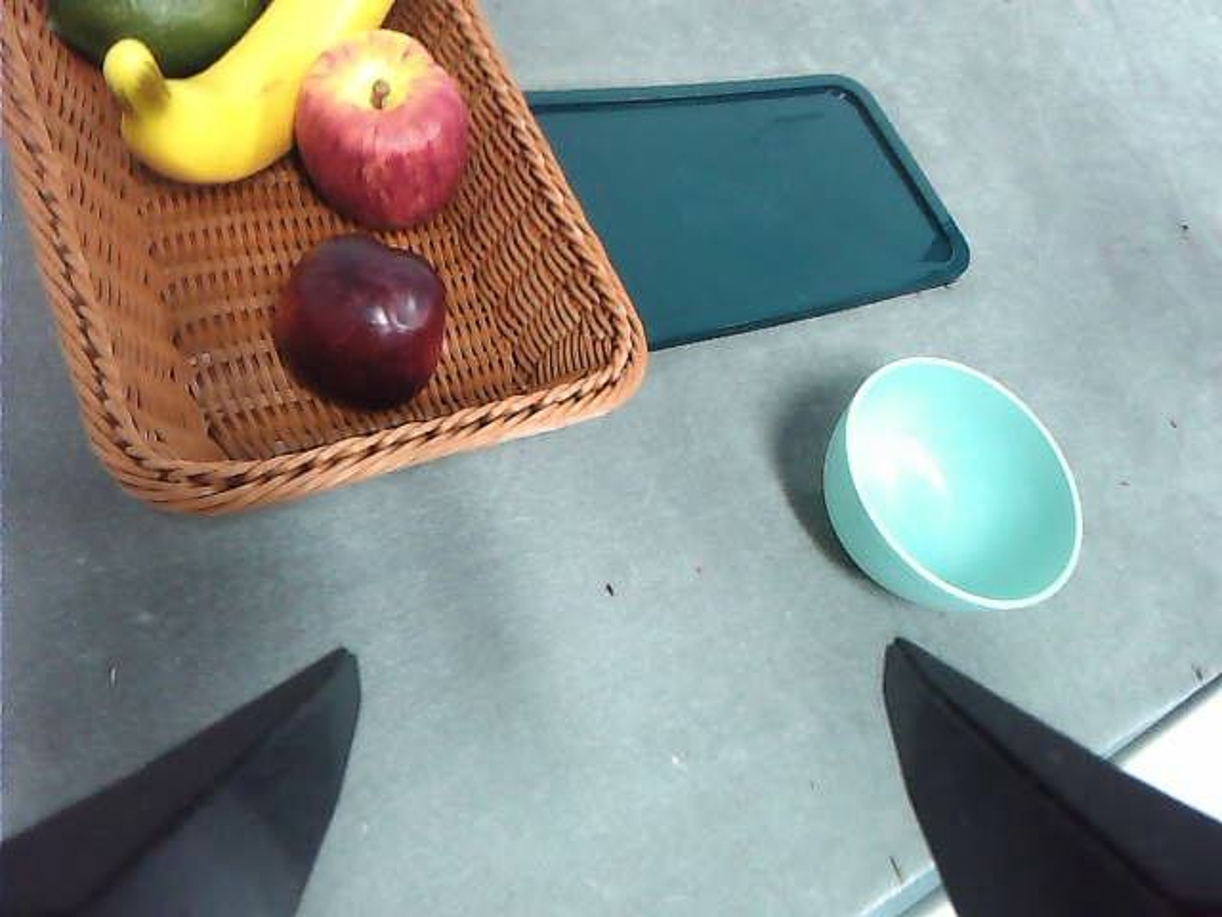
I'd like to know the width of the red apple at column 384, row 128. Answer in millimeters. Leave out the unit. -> 73
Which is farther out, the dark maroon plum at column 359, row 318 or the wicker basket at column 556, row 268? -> wicker basket
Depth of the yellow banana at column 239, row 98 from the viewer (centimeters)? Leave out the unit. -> 34
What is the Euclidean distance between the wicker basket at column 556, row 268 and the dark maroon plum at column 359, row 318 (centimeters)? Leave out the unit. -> 9
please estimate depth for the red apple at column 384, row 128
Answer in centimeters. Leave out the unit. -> 34
